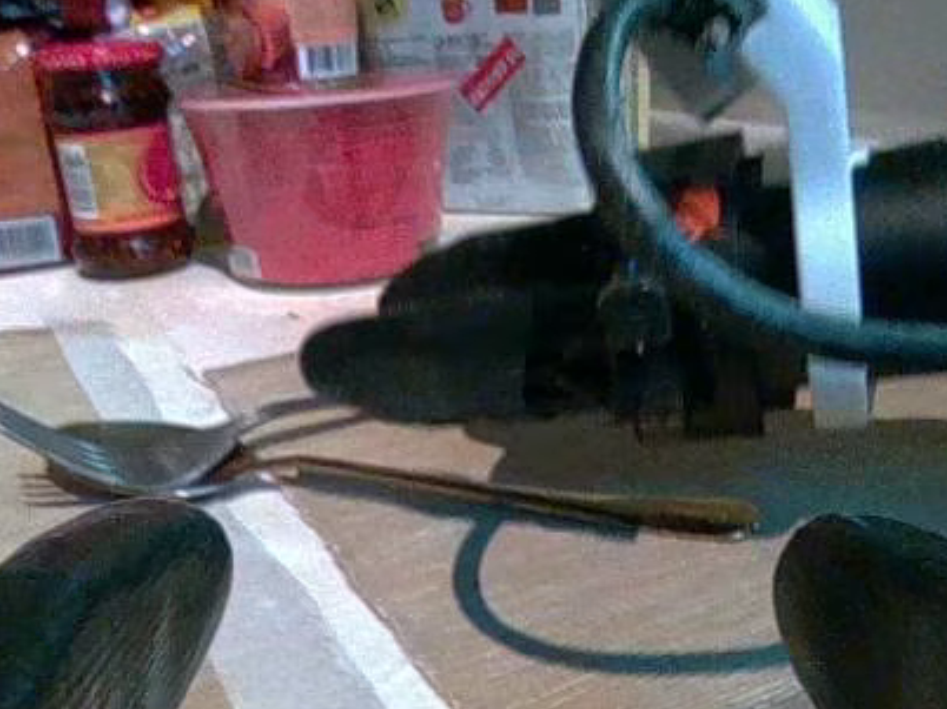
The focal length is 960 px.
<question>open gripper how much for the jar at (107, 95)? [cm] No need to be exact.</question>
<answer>5 centimetres</answer>
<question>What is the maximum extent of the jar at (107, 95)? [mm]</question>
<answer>103 millimetres</answer>
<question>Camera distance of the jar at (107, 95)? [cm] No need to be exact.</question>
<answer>43 centimetres</answer>
